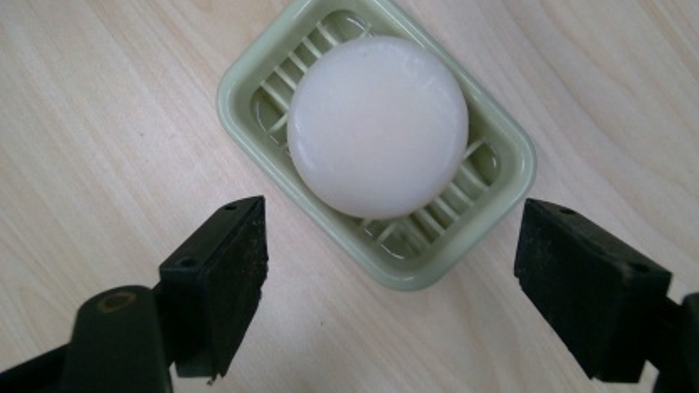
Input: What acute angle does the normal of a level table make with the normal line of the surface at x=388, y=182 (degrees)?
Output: 8
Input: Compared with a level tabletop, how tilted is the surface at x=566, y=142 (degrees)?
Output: 0
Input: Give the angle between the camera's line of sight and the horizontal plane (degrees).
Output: 84
